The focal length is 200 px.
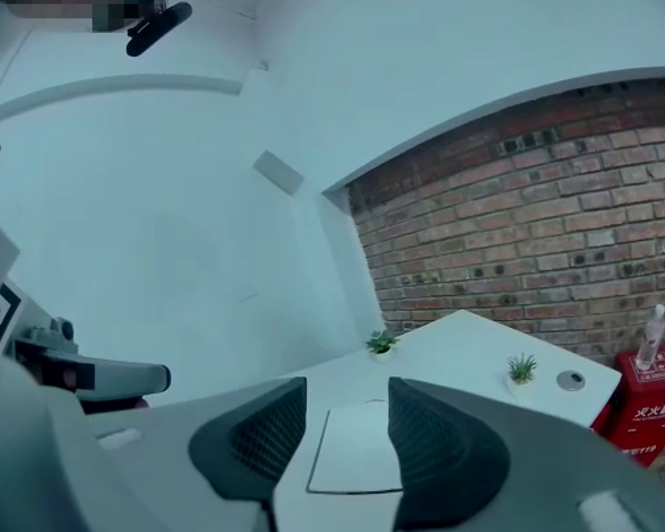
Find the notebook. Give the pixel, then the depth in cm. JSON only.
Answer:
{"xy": [356, 452], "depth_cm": 29.0}

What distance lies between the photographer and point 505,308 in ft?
1.954

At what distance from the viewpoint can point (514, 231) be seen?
1.740 ft

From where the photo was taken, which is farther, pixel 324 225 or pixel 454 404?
pixel 324 225

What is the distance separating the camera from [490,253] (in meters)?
0.605

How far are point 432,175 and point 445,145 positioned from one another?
12.6cm

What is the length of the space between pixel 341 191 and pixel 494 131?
0.715 meters

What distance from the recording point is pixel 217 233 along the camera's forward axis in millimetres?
726

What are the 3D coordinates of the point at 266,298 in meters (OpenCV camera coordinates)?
(-0.278, 0.134, 0.809)

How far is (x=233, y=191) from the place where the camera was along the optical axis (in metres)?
0.795

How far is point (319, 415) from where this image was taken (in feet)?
1.395

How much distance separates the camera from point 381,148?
645 millimetres

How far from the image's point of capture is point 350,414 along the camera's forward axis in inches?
15.68

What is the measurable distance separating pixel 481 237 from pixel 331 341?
2.700ft

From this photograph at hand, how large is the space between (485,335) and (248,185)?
43.07 inches

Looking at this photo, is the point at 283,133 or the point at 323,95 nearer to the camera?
the point at 323,95

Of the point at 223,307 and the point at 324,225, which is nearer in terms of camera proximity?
the point at 223,307

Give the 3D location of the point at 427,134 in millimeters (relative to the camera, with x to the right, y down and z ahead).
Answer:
(310, -444, 564)
